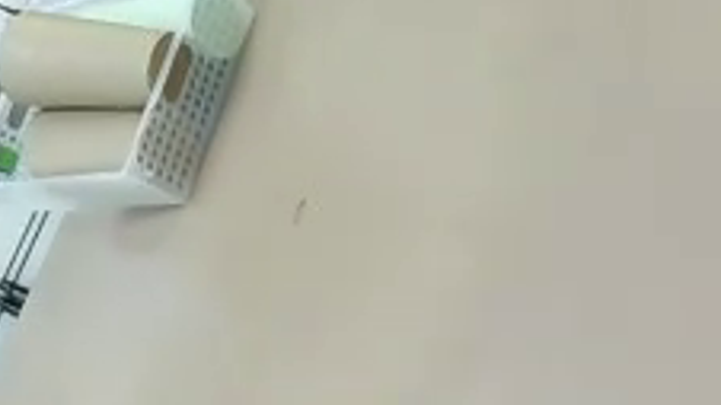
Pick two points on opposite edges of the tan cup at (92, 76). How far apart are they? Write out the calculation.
Actual size ≈ 7.3 cm
Opposite edges: (92, 23), (92, 106)
Apparent size = 106 − 23 = 83 px
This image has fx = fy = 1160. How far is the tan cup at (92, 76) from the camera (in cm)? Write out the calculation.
Distance = focal length × actual size ÷ apparent size = 1160 × 7.3 ÷ 83 = 102.0 cm
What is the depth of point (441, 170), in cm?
62.6
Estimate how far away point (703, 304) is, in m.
0.419
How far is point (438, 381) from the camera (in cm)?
54.9
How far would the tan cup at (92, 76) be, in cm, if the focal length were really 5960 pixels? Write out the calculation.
Distance = focal length × actual size ÷ apparent size = 5960 × 7.3 ÷ 83 = 524.2 cm
